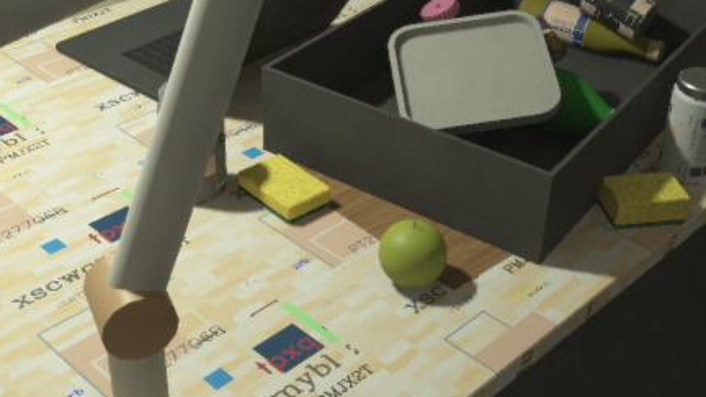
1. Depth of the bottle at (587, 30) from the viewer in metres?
approximately 1.58 m
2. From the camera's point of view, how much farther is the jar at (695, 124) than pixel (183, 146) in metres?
approximately 0.51 m
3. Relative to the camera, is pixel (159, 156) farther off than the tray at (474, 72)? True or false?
false
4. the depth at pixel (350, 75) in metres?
approximately 1.46 m
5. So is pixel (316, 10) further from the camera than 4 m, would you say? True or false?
false
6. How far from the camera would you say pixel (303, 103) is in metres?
approximately 1.27 m
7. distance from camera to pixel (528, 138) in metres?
approximately 1.39 m
